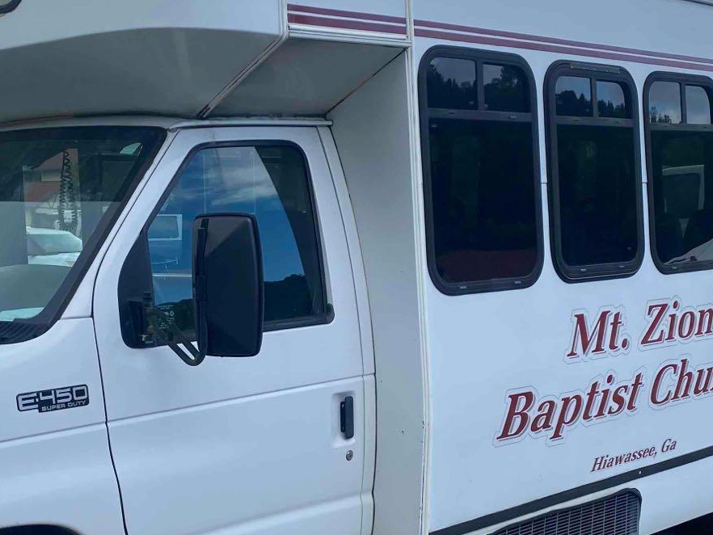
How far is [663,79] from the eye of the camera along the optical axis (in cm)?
587

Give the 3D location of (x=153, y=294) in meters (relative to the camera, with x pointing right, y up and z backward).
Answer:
(-0.65, -0.09, -3.82)

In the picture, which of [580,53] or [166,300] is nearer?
[166,300]

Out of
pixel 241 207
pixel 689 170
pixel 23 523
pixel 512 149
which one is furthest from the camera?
pixel 689 170

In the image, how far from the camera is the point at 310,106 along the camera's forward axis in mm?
4508

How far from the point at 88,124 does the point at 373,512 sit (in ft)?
5.88

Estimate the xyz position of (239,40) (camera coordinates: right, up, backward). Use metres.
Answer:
(-0.37, 0.72, -3.88)

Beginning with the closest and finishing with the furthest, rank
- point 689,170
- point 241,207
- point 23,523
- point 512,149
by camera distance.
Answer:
1. point 23,523
2. point 241,207
3. point 512,149
4. point 689,170

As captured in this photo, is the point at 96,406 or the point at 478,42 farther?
the point at 478,42

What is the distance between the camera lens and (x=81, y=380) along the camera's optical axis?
3.58 metres

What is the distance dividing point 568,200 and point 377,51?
1273 mm

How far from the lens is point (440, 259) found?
15.0 ft

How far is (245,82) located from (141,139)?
1.30 ft

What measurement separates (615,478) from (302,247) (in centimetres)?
204

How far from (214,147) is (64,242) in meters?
0.65

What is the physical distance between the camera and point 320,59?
4275 millimetres

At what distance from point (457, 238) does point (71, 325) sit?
1.67m

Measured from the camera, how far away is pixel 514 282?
4924mm

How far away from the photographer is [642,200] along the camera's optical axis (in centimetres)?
567

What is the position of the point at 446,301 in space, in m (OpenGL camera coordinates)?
(0.33, -0.13, -4.58)

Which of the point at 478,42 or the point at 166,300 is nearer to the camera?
the point at 166,300

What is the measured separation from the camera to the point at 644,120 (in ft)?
18.8

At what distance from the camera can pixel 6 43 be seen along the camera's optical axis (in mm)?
4016
